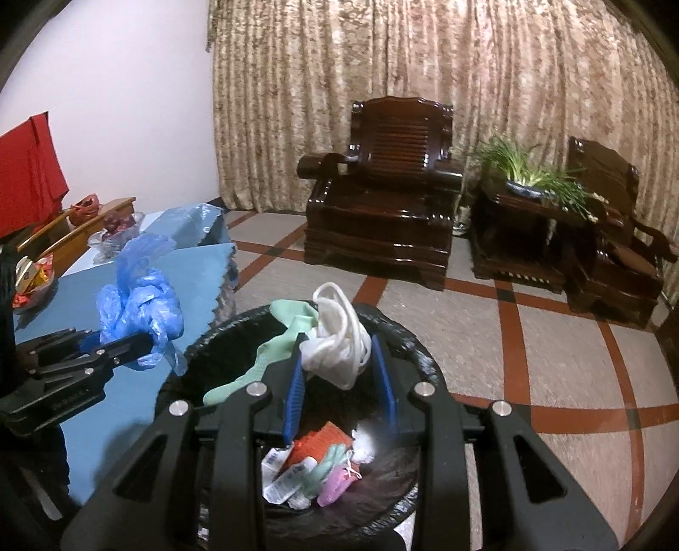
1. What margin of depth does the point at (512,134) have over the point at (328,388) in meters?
0.86 m
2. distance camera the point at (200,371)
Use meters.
0.30 m
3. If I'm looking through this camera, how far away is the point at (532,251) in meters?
1.34 m
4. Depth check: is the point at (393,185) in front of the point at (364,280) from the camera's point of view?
No
